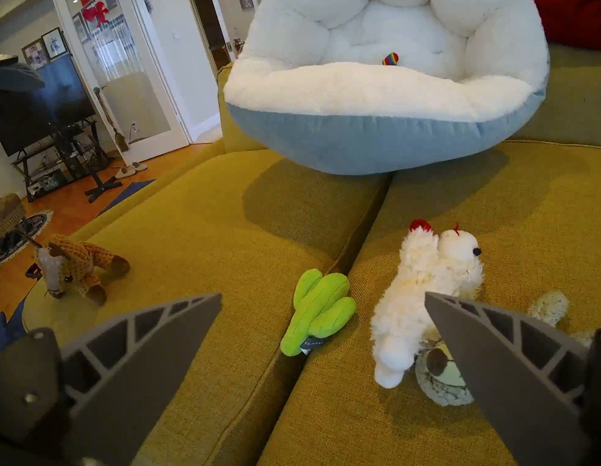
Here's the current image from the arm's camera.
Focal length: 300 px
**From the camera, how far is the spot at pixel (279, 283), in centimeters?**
Roughly 38.5cm.

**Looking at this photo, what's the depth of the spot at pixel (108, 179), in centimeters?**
Roughly 330.4cm.

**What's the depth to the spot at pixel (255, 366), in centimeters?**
Roughly 31.8cm.

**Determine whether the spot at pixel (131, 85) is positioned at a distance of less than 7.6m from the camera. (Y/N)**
Y.

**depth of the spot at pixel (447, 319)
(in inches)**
Roughly 3.6in.

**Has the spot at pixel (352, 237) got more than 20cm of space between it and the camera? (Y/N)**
Y.

